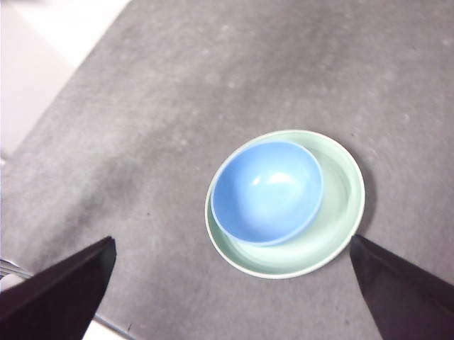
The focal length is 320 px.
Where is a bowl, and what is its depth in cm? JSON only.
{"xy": [268, 191], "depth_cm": 43.2}
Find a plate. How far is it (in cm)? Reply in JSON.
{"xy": [340, 205], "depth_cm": 38.1}
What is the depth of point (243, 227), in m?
0.391
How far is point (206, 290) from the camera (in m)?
0.397
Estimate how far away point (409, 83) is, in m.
0.427
